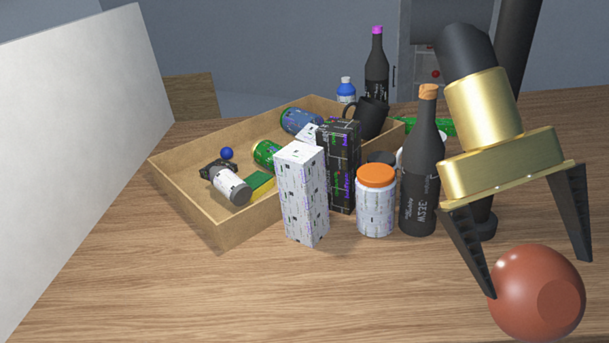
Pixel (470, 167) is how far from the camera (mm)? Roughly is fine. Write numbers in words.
Three hundred twenty-nine millimetres.
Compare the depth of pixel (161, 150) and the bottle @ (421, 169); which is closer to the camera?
The bottle @ (421, 169).
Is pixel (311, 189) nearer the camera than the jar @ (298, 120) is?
Yes.
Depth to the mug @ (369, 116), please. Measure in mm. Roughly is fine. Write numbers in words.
Nine hundred seventy-five millimetres.
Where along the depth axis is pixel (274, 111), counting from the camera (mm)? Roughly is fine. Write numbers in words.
One thousand one hundred ninety-one millimetres.
